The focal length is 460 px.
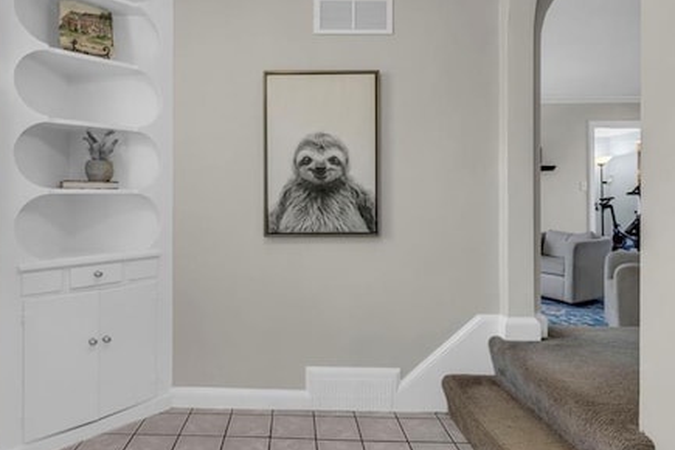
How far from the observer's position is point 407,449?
7.57ft

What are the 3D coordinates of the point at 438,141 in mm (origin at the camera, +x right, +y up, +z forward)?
(550, 470, 2604)

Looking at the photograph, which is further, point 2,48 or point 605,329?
point 605,329

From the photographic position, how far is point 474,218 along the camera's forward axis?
2.66 m

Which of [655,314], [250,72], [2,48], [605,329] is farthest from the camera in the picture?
[605,329]

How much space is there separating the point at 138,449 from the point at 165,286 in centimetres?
79

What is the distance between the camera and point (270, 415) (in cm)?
256

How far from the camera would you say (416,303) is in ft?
8.77

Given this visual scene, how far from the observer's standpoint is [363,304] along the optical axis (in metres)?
2.65

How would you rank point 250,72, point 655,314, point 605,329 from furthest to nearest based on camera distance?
point 605,329 > point 250,72 > point 655,314

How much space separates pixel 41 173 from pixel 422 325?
86.6 inches

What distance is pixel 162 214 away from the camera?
96.2 inches

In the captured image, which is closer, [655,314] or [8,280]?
[655,314]

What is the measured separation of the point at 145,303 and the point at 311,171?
115 centimetres

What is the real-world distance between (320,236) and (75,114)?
60.2 inches

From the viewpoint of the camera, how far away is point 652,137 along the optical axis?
1509mm

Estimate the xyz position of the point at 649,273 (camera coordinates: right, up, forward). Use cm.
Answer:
(95, -14, 155)

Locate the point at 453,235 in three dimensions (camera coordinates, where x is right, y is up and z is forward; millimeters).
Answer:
(634, -46, 2655)

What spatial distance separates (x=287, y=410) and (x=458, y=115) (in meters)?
1.89

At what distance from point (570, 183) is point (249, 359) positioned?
20.7 feet

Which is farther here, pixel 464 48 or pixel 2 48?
pixel 464 48

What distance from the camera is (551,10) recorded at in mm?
3909

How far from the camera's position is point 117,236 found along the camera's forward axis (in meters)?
2.46
